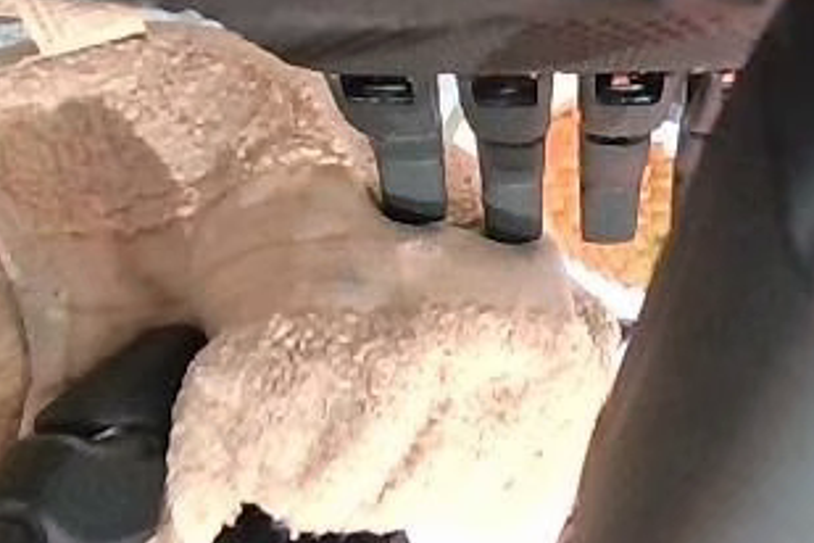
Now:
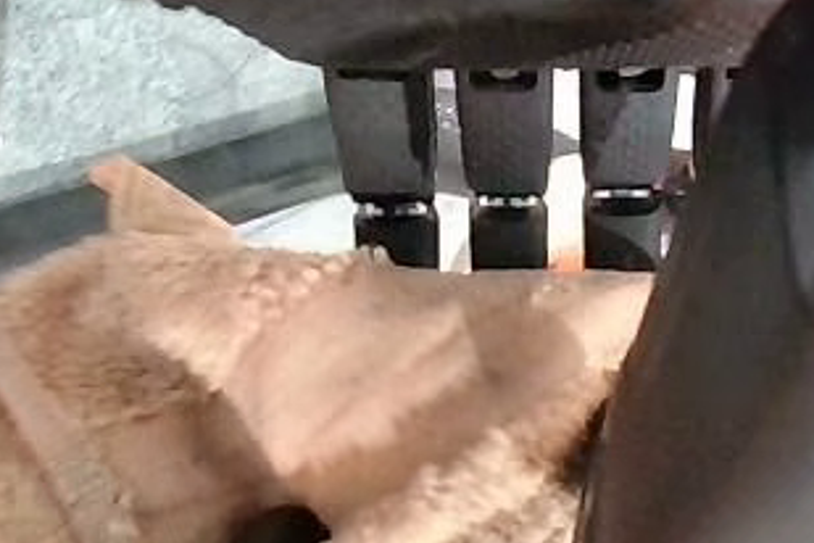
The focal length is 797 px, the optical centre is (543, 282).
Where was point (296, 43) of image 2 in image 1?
on the gripper
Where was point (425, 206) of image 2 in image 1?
hidden
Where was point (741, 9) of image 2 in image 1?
on the gripper
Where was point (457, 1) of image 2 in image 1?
on the gripper
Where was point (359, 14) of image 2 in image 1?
on the gripper
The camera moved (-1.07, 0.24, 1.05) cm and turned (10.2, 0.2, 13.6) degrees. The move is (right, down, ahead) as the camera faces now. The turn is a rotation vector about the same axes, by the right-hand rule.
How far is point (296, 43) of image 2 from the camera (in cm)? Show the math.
In image 1: it moves with the camera, so can't triangulate
Depth by eye ≈ 7.8 cm
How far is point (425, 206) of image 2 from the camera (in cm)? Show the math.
In image 1: hidden, so can't triangulate
Depth by eye ≈ 14.5 cm
